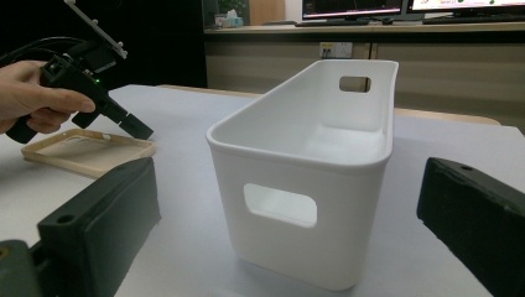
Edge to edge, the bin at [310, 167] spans 8.6 centimeters.
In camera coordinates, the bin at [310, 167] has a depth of 12.2 centimeters.
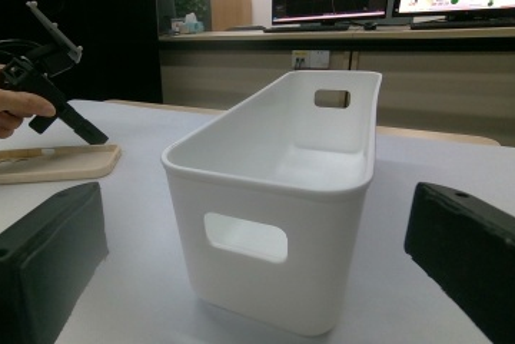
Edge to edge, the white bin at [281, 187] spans 8.6 centimeters.
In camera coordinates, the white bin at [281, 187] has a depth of 12.2 centimeters.
